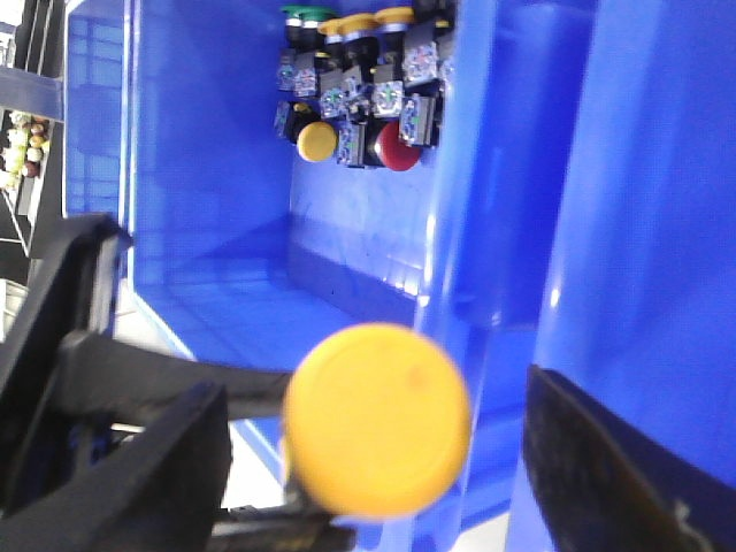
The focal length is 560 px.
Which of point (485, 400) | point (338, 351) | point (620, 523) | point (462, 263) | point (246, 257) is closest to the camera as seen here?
point (620, 523)

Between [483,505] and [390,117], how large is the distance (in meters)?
0.275

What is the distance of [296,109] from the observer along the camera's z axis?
0.530 m

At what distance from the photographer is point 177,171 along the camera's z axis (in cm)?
53.8

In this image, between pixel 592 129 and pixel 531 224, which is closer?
pixel 592 129

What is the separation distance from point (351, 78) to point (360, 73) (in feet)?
0.037

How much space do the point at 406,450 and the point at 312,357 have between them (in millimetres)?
24

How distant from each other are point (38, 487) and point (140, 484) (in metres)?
0.078

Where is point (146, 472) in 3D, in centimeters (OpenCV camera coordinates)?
(-3.2, 3.0, 8.1)

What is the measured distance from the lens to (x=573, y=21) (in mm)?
164

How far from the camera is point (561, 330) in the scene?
5.89 inches

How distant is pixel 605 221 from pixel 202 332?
360 millimetres

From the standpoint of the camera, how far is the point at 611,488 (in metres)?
0.081

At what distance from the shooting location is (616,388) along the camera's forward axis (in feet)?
0.473

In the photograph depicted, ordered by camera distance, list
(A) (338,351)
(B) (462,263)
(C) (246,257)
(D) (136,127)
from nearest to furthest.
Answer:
(A) (338,351)
(B) (462,263)
(D) (136,127)
(C) (246,257)

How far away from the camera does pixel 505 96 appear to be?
164 mm

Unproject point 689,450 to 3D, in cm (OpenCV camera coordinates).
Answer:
(9.0, 5.3, 16.1)

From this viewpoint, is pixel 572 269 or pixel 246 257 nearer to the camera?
pixel 572 269

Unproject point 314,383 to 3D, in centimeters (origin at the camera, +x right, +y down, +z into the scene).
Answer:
(-1.1, 2.2, 10.3)

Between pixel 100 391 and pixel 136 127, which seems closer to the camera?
pixel 100 391

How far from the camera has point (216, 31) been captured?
1.764 ft

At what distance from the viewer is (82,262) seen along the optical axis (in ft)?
0.530

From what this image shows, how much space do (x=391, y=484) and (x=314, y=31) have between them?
461 mm
